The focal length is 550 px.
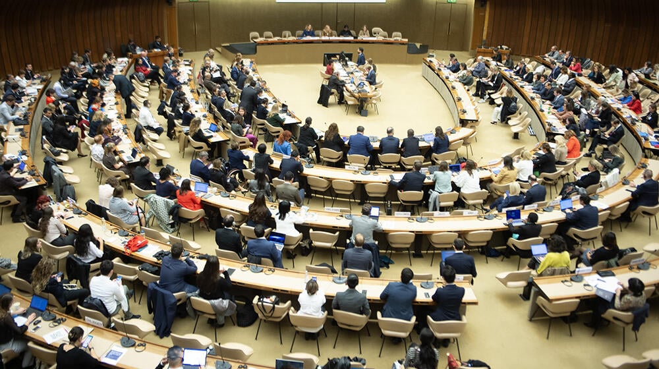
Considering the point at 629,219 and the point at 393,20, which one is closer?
the point at 629,219

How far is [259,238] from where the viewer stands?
9.21 meters

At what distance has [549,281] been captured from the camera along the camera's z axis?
28.9 feet

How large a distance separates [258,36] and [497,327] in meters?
22.6

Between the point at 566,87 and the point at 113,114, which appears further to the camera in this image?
the point at 566,87

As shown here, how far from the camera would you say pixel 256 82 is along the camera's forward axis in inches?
730

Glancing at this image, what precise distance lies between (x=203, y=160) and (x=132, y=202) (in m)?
1.98

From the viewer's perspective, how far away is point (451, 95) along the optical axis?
64.5 ft

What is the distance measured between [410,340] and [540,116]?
11013mm

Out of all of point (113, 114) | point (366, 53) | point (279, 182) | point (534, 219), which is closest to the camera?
point (534, 219)

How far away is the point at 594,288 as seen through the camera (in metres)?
8.59

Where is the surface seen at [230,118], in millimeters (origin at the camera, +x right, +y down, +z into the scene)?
(-2939, -1976, 16391)

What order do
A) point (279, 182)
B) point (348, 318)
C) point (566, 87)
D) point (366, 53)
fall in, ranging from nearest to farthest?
point (348, 318)
point (279, 182)
point (566, 87)
point (366, 53)

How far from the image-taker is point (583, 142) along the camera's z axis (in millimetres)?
16500

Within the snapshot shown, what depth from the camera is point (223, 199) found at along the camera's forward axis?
11.3 m

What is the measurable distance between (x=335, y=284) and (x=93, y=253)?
4.06m

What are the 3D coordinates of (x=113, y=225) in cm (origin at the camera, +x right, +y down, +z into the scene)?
(-400, 75, 1015)

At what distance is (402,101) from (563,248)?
13160mm

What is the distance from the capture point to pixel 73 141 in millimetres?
14414

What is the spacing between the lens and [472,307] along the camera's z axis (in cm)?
937

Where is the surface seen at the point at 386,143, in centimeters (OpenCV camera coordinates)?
(145, -103, 1402)

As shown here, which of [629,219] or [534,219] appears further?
[629,219]

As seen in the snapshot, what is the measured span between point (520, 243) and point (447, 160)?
491cm
